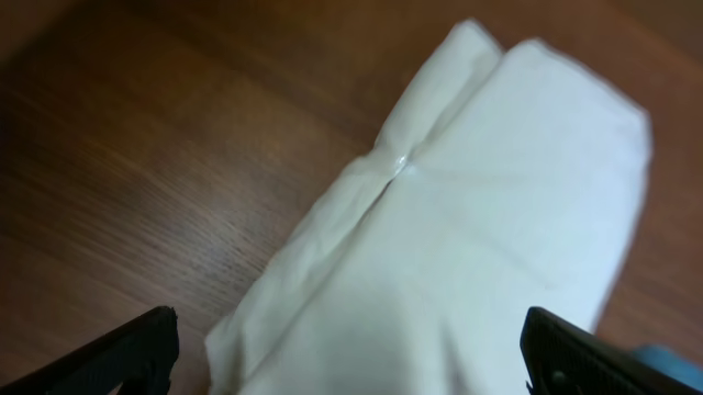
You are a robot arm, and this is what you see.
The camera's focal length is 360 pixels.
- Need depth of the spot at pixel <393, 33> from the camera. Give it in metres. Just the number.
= 0.277
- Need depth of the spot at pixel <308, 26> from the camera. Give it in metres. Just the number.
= 0.262
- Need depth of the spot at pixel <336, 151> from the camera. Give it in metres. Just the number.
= 0.242
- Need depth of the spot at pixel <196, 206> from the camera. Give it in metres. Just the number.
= 0.213
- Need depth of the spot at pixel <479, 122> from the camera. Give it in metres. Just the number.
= 0.228
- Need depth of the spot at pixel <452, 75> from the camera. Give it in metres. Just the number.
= 0.236
